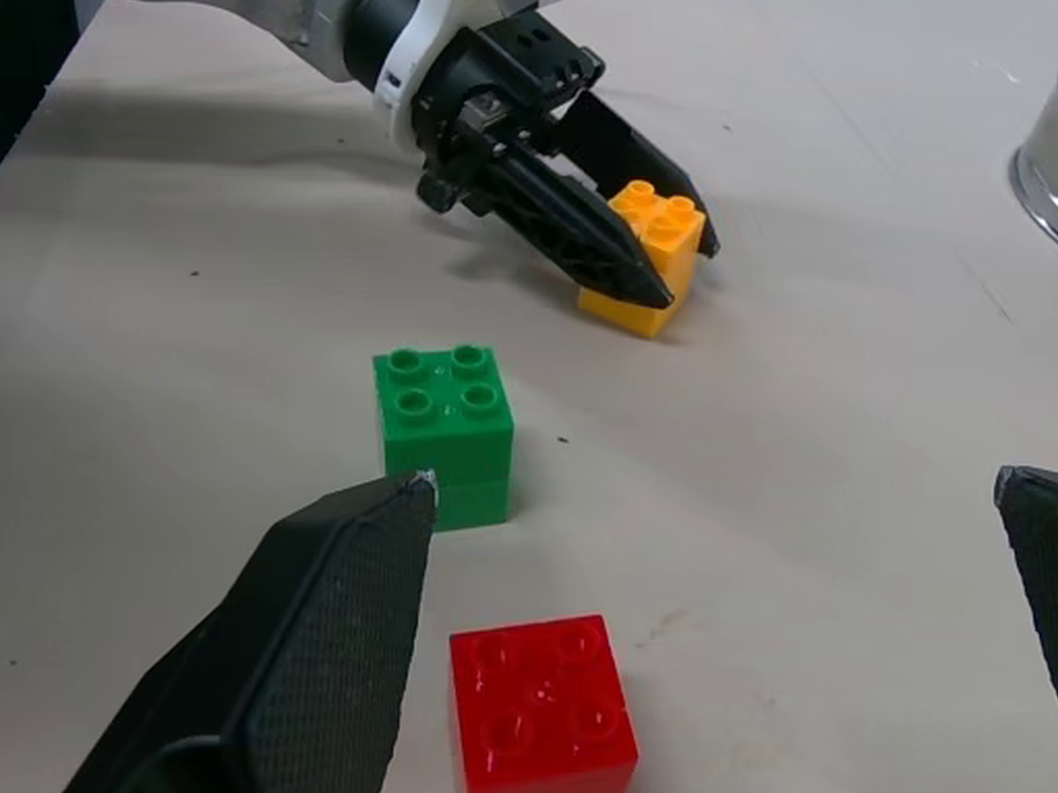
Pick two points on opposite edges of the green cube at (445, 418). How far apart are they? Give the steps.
Real span ~ 4.8 cm
Endpoints: (438, 353), (459, 527)
Span in pixels = sqrt((459 - 438)**2 + (527 - 353)**2) = 175 px
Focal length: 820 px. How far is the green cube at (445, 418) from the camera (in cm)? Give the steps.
Depth = focal length * real span / span in pixels = 820 * 4.8 / 175 = 22.5 cm
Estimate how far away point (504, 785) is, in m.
0.149
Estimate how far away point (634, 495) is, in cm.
24.5
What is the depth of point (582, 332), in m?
0.290
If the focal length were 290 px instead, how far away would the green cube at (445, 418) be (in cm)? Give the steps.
Depth = focal length * real span / span in pixels = 290 * 4.8 / 175 = 8.0 cm
